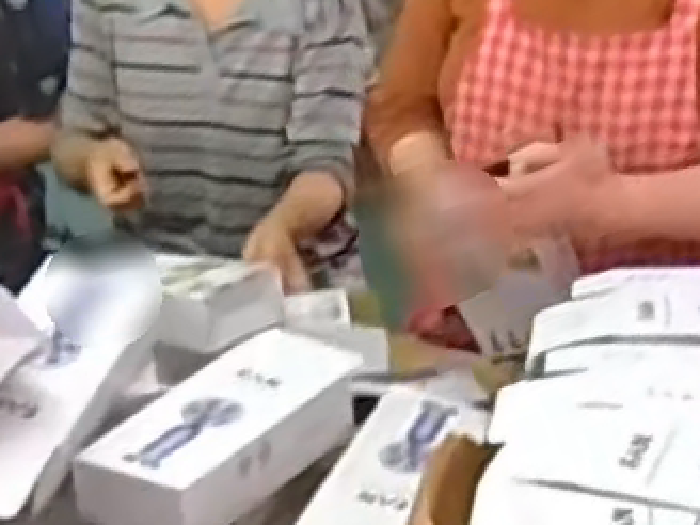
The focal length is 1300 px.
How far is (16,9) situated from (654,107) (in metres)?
0.827

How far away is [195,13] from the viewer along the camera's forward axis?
1455 mm

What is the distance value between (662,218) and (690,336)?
0.645 ft

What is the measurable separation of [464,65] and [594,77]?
0.134 metres

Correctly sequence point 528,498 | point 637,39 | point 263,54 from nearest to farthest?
point 528,498
point 637,39
point 263,54

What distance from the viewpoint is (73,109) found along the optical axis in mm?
1584

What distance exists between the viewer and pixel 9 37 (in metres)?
1.596

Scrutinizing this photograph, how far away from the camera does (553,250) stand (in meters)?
1.158

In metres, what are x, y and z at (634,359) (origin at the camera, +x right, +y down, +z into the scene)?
(0.203, 0.069, 0.933)

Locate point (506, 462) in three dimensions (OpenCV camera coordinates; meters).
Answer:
(0.099, 0.126, 0.827)

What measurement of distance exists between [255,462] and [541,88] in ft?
1.570

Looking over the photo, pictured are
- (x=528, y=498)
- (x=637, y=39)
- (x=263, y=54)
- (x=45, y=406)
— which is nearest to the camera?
(x=528, y=498)

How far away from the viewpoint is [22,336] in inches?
34.15

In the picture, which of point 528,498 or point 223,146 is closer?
point 528,498

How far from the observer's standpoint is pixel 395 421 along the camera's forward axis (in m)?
1.035

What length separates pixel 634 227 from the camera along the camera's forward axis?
113.8 centimetres

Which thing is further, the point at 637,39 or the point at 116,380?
the point at 637,39

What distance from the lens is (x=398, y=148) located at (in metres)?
1.323

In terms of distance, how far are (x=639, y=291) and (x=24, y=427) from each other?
18.95 inches

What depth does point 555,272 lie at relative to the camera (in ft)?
3.816

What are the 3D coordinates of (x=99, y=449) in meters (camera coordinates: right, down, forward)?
(-0.173, 0.128, 0.901)

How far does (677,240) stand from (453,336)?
0.257m
